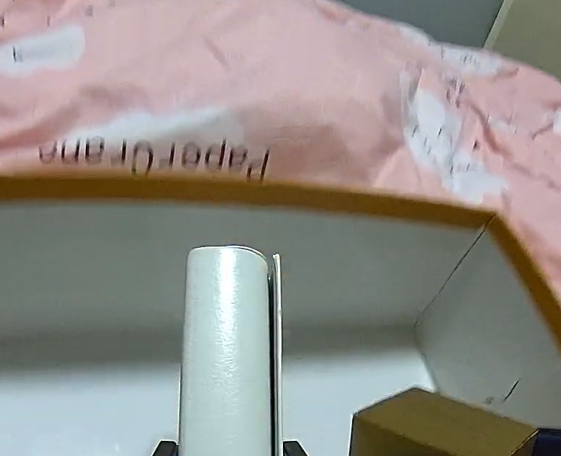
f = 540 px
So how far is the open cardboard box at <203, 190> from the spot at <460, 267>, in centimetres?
18 centimetres
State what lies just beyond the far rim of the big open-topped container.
A pink printed fabric lies just beyond the far rim.
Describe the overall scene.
The view looks into a white-walled open box with a brown rim. A glossy white object with a rounded side stands upright in the foreground, and a small brown box-like item sits at the lower right. Pink fabric with white patches and dark, upside-down writing is spread out behind the box.
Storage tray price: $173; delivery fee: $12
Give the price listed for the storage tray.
The storage tray is listed at $173.
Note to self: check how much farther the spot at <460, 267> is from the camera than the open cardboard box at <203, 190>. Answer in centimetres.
9 centimetres
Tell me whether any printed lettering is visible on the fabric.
Yes, there is lettering.
